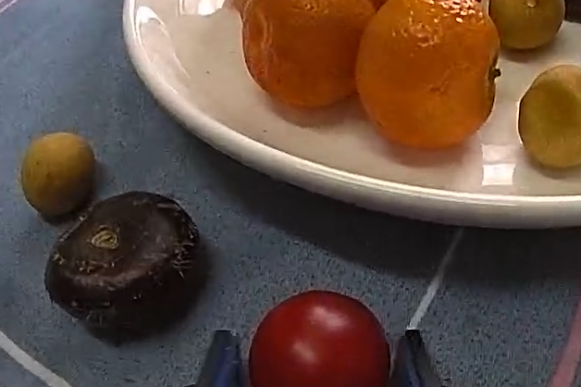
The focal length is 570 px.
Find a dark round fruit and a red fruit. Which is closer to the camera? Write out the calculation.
Dark round fruit: at (128, 268), depth ≈ 13.3 cm
Red fruit: at (317, 352), depth ≈ 10.8 cm
Depths: 10.8 < 13.3
Closer to the camera: red fruit
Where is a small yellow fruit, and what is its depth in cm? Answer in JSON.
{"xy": [55, 172], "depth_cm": 16.2}
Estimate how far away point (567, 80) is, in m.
0.134
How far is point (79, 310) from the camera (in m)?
0.132
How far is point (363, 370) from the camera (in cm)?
11.0
